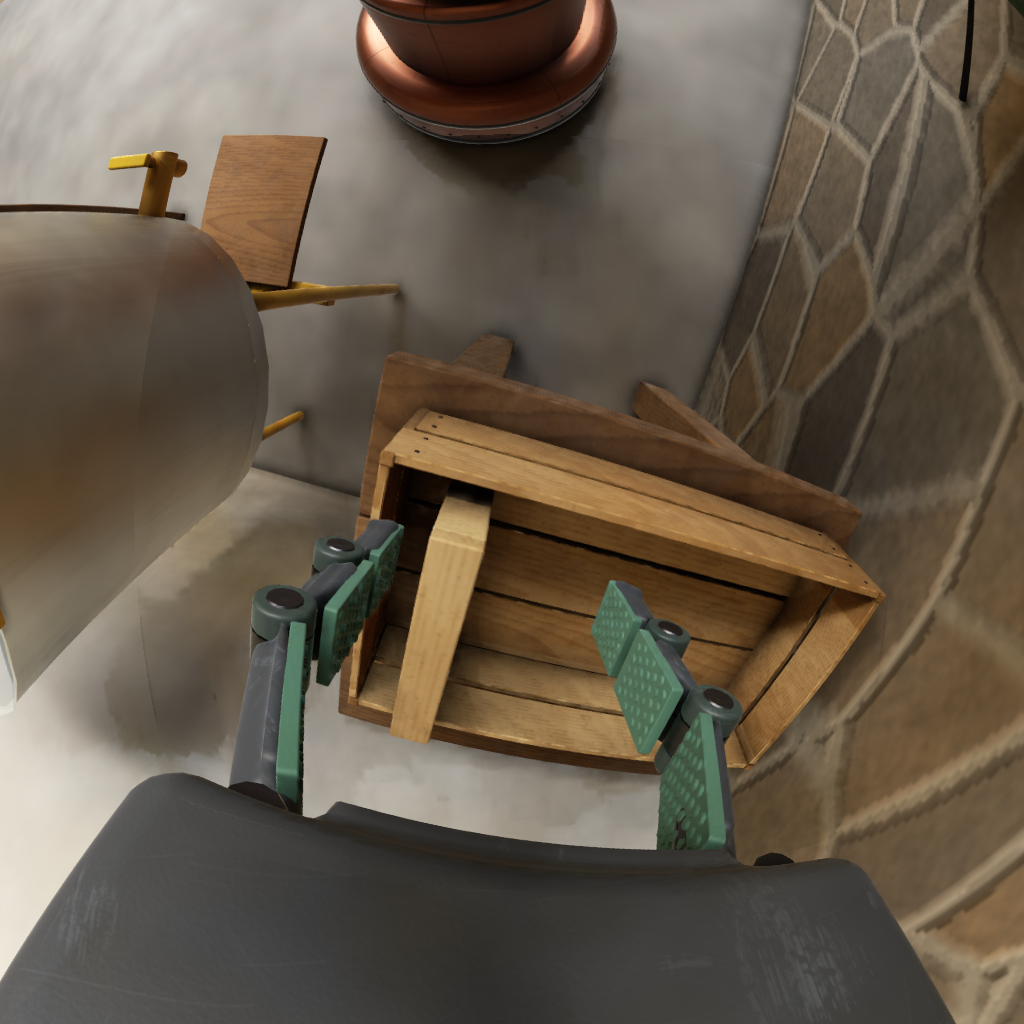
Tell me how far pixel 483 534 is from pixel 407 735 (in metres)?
0.184

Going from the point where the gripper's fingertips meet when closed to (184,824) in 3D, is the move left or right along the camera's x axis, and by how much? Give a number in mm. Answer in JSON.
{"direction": "left", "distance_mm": 25}

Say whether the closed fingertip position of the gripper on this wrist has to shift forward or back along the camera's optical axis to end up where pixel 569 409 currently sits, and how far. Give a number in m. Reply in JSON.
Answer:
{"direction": "forward", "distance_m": 0.222}

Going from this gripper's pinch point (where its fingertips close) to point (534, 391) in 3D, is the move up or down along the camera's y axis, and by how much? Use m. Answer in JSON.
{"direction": "up", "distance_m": 0.133}

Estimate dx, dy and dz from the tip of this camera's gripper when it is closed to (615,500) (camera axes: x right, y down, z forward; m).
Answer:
(0.074, -0.039, 0.155)

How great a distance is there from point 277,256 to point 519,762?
0.853 metres

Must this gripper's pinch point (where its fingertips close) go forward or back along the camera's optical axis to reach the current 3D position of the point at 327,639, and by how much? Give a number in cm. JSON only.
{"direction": "back", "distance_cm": 5.8}

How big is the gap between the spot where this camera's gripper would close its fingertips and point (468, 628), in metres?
0.328

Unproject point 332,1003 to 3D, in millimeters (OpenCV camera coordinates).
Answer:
(-13, 35, 20)

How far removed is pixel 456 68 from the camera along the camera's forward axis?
1.826 ft

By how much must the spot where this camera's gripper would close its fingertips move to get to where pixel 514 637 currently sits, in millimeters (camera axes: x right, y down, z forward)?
(7, 98, 317)

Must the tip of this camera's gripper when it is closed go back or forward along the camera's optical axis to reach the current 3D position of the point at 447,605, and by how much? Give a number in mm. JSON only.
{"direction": "forward", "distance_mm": 117}

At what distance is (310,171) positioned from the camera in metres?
0.556

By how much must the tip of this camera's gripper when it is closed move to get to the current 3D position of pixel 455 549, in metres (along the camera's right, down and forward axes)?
(-0.028, -0.011, 0.100)

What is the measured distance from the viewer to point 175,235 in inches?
13.81

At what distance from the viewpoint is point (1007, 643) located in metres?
0.237

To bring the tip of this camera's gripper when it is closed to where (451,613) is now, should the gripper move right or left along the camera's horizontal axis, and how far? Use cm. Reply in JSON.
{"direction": "left", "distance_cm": 3.3}

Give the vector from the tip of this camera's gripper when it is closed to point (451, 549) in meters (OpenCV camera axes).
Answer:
(-0.030, -0.011, 0.100)

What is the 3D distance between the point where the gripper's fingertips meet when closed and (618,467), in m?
0.256
